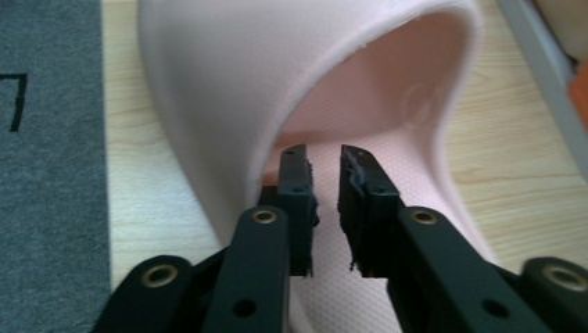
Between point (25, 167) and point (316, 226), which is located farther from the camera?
point (25, 167)

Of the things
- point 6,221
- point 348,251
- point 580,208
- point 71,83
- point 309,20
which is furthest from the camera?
point 71,83

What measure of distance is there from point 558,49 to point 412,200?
0.477 ft

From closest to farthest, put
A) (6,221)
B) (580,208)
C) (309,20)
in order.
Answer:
1. (309,20)
2. (580,208)
3. (6,221)

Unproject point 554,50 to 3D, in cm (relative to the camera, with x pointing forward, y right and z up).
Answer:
(18.6, 16.2, 7.2)

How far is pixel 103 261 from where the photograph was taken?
2.243 feet

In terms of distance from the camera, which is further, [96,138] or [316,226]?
[96,138]

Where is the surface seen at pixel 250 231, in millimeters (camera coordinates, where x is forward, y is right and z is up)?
(67, -10, -14)

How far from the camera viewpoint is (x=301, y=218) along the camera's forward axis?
7.8 cm

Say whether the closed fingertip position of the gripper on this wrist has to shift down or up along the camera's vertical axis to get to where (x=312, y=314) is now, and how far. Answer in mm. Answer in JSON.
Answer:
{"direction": "down", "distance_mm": 59}

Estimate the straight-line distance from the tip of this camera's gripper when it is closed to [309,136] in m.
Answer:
0.04

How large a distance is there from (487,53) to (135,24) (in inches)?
8.15

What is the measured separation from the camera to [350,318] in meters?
0.13

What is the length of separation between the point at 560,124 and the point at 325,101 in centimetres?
15.0

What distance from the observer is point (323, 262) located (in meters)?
0.13

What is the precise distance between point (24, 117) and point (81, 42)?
0.25 meters

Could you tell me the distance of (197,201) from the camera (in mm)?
128

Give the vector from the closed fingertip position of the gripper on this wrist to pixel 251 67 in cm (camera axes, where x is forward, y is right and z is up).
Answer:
(-2.2, -2.2, 3.2)

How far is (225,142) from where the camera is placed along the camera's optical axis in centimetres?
10.0

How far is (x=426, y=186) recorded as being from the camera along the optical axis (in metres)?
0.15

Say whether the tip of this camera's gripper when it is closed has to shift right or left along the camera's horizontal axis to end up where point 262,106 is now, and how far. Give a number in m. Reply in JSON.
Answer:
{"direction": "left", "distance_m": 0.019}

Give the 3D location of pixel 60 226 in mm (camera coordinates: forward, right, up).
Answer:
(687, -538, -138)

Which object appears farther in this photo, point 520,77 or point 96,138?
point 96,138

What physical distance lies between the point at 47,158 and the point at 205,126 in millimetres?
836

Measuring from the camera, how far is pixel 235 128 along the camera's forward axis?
0.10 m

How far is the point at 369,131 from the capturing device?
15.3 cm

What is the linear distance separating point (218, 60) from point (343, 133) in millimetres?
75
